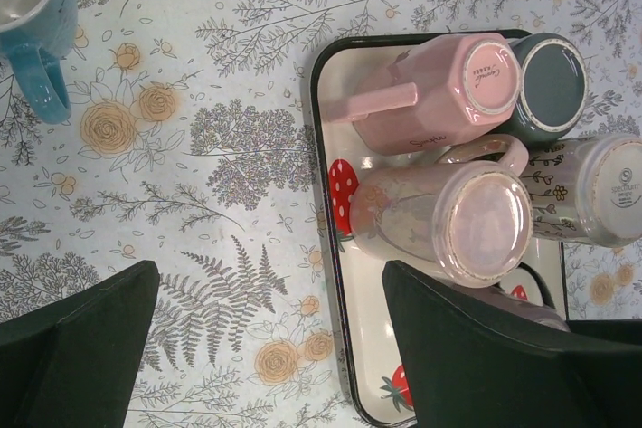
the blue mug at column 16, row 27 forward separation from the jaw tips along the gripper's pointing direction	10.3 centimeters.
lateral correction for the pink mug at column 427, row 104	Right by 10.1 centimeters.
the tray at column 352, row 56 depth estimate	33.5 centimeters.
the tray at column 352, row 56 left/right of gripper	Right.
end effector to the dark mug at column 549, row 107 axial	17.4 centimeters.
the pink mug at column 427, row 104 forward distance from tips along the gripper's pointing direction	14.2 centimeters.
